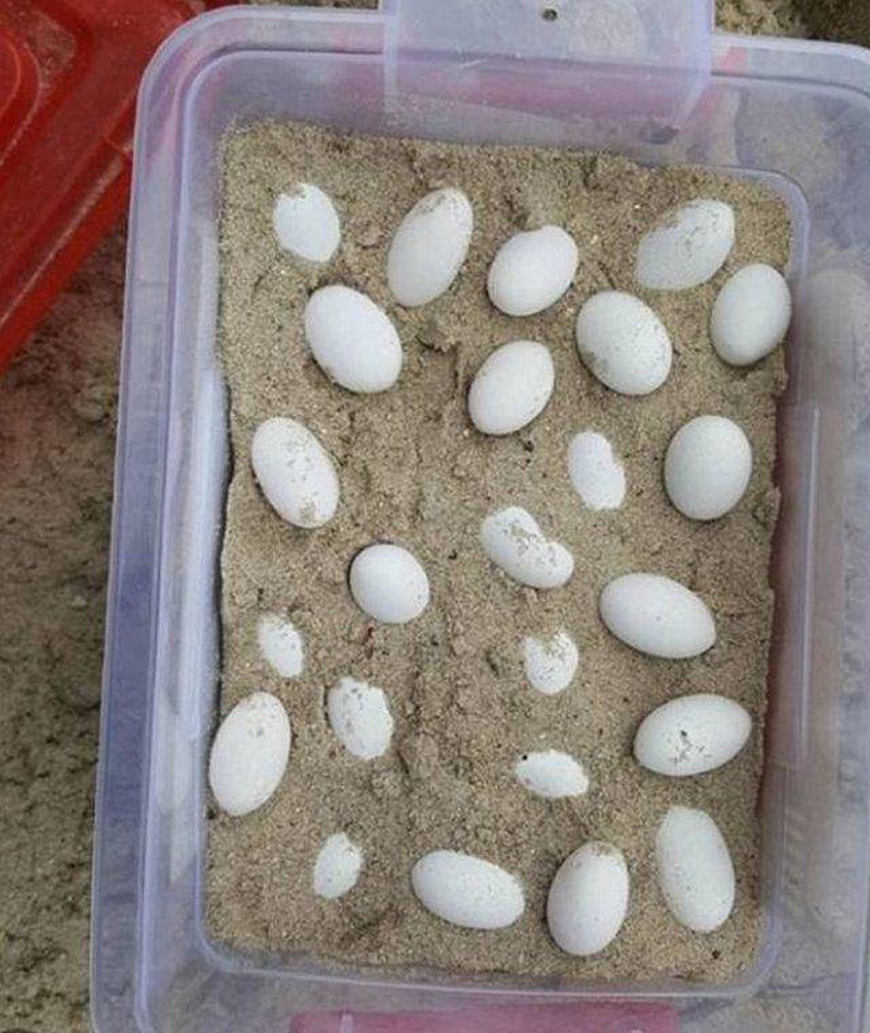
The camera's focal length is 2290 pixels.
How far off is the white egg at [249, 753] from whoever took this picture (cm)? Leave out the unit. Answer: 102.5
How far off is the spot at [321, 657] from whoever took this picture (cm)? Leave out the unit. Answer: 103.5
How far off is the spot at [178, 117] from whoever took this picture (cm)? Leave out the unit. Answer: 103.1
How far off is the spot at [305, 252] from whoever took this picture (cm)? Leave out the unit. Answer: 103.5
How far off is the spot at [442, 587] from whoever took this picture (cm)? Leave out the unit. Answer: 103.8
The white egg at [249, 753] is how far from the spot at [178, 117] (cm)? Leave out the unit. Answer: 28.7
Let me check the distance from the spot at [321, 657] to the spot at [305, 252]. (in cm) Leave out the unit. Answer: 18.3
